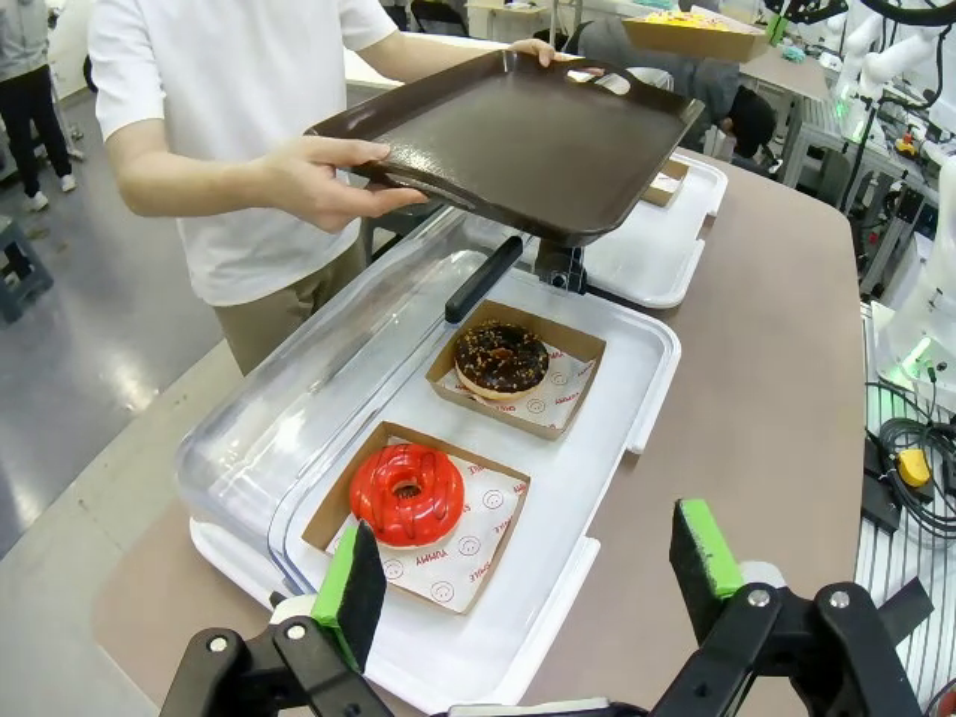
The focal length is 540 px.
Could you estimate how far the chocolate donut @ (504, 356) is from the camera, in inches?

Approx. 20.7 in.

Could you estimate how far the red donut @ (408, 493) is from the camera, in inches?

Approx. 16.7 in.

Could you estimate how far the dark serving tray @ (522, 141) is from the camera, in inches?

Approx. 19.8 in.

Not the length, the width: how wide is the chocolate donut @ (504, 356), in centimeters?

Approx. 9.2 cm.

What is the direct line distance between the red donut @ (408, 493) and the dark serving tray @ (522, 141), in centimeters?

Approx. 34.8 cm.

